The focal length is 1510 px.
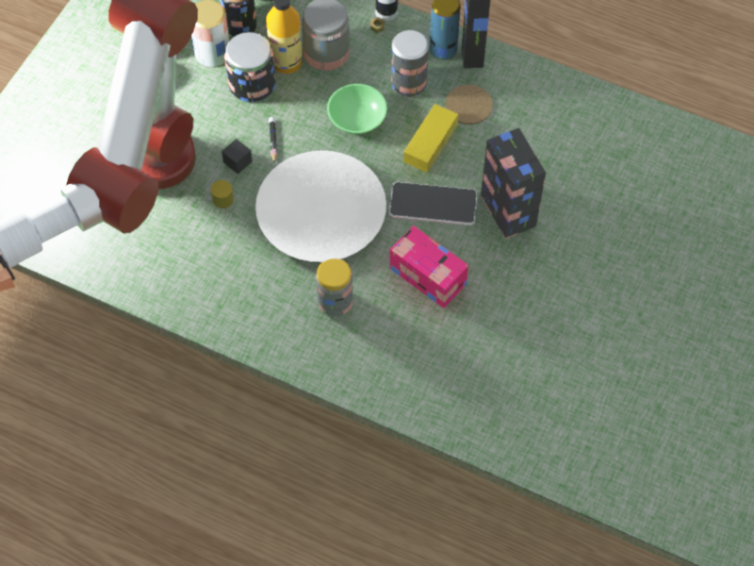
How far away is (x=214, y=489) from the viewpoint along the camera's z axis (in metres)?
3.070

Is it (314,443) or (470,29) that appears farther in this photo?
(314,443)

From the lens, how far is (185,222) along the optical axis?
2673 millimetres

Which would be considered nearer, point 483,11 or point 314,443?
point 483,11

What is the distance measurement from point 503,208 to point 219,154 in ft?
1.757

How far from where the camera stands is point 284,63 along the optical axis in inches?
110.43

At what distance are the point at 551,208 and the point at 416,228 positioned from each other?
0.267 meters

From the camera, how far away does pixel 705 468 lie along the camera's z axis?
2.449 m

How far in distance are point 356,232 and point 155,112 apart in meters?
0.404

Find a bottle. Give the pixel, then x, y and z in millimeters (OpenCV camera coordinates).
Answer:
(285,37), at (-167, -445, 2737)

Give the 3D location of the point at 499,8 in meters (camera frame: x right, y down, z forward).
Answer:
(0.299, -0.666, 3.675)

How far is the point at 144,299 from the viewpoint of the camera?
102.27 inches

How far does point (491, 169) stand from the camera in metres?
2.584

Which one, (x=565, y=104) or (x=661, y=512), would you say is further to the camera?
(x=565, y=104)

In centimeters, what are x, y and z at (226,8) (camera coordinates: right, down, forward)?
(-27.9, -50.8, 280.2)

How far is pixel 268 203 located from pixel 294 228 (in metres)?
0.067

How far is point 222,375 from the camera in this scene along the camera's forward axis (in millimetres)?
3194

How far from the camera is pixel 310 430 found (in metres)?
3.133
